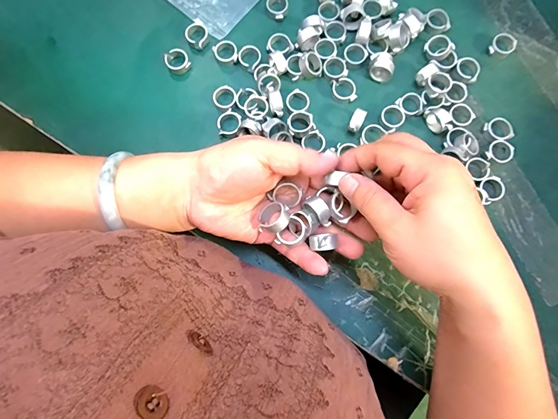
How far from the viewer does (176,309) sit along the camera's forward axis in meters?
0.179

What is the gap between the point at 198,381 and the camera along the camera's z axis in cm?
15.9

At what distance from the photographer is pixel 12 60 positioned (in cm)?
32.9

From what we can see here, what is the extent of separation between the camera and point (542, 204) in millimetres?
306

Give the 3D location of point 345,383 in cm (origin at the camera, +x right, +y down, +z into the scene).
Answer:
(3.7, 9.7, 19.6)

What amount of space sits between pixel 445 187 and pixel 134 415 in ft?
0.596

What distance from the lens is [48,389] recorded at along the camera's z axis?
5.06 inches

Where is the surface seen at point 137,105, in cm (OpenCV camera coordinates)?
(-13.2, -9.7, 32.7)

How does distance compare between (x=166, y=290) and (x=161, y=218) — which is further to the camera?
(x=161, y=218)

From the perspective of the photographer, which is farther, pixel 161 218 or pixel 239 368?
pixel 161 218

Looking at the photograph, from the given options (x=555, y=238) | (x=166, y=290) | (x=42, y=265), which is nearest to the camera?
(x=42, y=265)

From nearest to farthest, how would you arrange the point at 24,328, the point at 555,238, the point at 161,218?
the point at 24,328
the point at 161,218
the point at 555,238

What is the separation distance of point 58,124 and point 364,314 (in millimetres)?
317

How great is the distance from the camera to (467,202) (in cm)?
18.8

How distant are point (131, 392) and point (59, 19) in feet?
1.177

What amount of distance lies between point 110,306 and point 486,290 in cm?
18.4

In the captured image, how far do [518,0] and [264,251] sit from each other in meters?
0.342

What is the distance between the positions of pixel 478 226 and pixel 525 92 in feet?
0.707

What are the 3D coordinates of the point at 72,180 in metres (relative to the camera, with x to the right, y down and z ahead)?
(-0.141, -0.020, 0.240)

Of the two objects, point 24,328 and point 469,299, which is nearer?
point 24,328

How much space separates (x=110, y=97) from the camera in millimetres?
327

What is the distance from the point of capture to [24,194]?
233 mm

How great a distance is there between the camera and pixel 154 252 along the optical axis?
0.675ft
